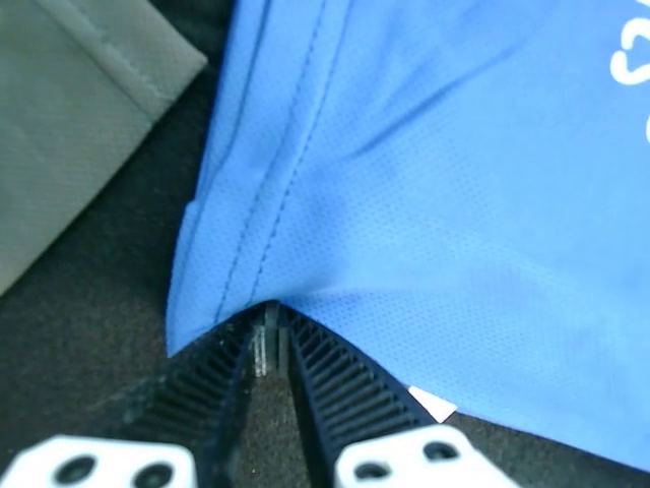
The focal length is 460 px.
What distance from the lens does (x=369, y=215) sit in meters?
0.132

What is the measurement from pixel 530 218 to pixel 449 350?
0.166 ft

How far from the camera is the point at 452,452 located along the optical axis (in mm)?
78

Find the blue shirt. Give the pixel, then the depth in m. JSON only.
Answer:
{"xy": [456, 204], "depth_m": 0.142}

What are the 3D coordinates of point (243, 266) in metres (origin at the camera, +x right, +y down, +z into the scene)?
(-0.022, 0.006, 0.126)

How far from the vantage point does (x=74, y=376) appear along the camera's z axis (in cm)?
14.4

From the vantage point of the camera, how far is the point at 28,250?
137mm

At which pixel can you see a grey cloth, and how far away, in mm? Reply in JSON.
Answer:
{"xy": [71, 131], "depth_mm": 131}

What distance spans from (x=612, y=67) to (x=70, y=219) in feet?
0.579

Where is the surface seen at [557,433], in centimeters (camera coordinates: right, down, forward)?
(8.2, 6.7, 16.3)

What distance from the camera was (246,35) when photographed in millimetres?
124

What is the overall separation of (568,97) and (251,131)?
103 mm

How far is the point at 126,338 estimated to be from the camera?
142 mm

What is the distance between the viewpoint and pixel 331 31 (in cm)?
12.6

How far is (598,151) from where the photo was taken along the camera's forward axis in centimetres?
15.2

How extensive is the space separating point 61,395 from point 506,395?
145mm
